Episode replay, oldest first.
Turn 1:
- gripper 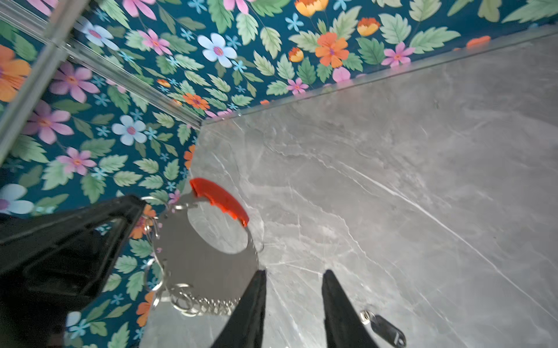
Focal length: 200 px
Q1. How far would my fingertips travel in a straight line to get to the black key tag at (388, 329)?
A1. about 30.1 centimeters

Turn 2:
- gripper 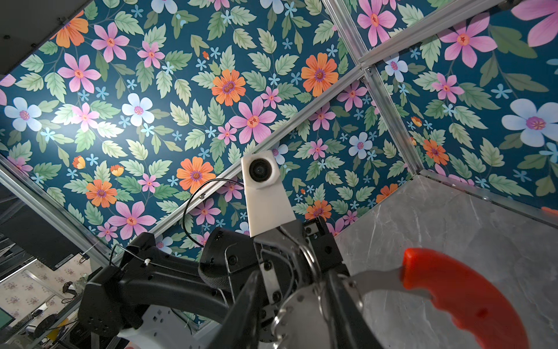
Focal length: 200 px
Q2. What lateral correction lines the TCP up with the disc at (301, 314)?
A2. right 0.5 centimeters

